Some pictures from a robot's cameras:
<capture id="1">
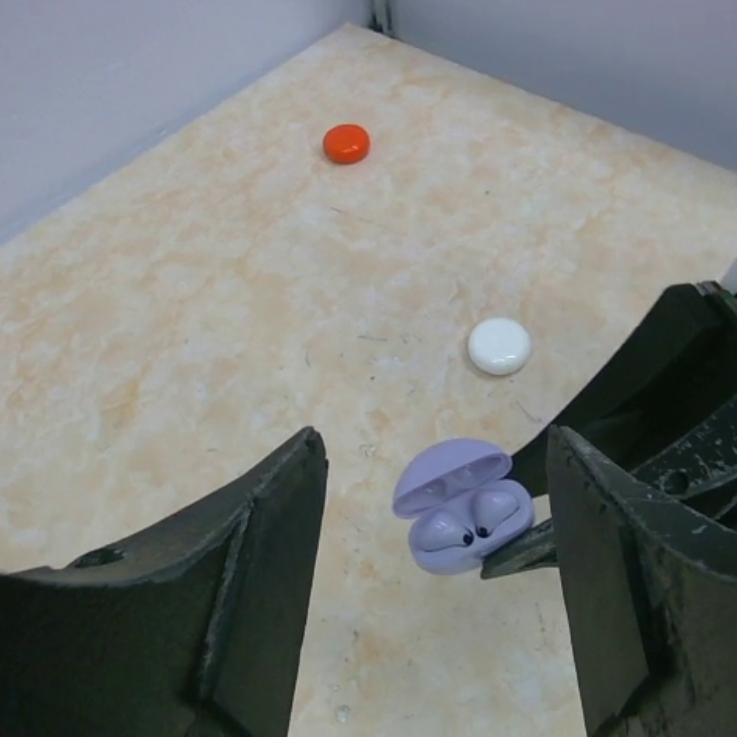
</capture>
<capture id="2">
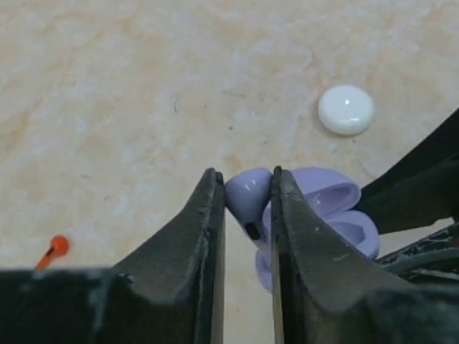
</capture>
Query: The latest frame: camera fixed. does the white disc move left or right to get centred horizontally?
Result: Left.
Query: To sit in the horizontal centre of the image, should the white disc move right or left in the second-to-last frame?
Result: Left.
